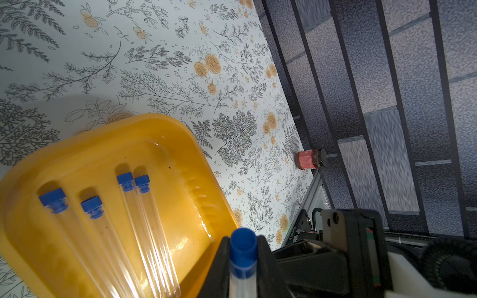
Operator: If the gripper is at the image centre, which way, right or left, must it move in the image to reach the yellow tray at 146,144?
Robot: left
Operator: To protect a centred gripper from the yellow tray at 146,144, on which side should a bumper pad go, left or right?
Robot: left
